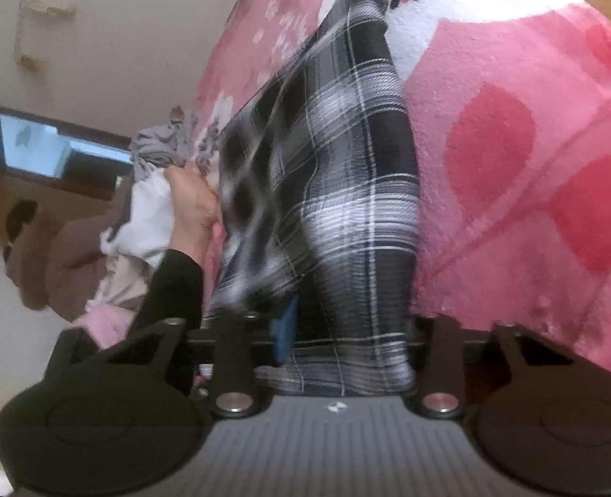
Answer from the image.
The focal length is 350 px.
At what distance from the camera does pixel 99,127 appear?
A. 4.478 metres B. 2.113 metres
B
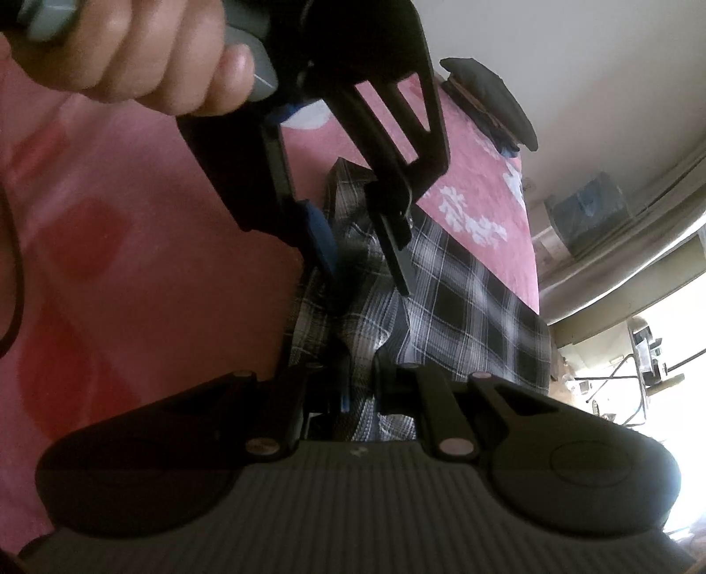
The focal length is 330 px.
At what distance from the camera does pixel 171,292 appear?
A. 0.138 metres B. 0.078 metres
A
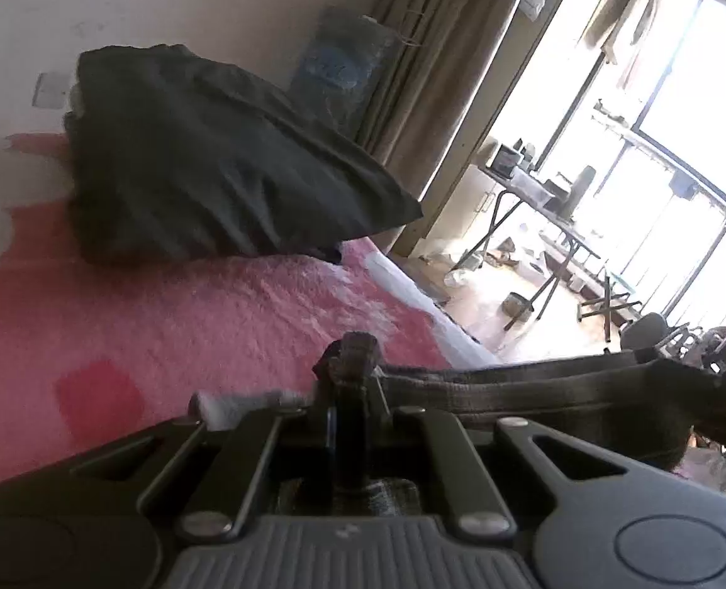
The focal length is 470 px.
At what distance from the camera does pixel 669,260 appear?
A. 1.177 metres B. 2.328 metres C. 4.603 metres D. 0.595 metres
B
